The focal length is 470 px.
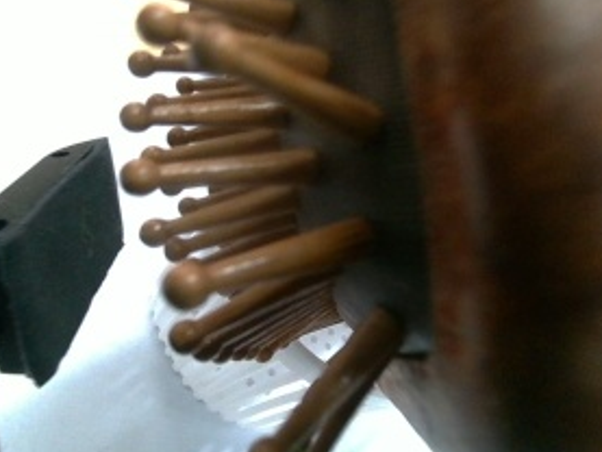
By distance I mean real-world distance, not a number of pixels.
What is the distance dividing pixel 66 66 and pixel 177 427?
0.643ft

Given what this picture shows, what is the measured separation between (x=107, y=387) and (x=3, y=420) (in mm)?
35

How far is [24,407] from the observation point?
0.509 feet

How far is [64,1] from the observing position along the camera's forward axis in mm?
274

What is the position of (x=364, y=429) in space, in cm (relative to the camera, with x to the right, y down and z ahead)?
(2.9, 9.4, 22.4)

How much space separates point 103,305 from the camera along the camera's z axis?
187 millimetres

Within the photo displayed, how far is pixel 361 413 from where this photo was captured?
0.227 metres

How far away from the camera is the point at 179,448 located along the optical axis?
0.579 ft

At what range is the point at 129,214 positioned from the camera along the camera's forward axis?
21.5cm

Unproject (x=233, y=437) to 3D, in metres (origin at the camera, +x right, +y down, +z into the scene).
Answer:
(-0.027, 0.085, 0.189)

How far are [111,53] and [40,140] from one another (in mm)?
90

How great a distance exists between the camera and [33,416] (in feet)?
0.510

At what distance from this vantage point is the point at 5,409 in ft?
0.497

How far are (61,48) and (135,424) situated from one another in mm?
205

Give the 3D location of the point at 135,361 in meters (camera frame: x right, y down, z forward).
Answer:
(-0.066, 0.054, 0.183)

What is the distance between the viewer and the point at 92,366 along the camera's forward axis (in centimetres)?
17.3
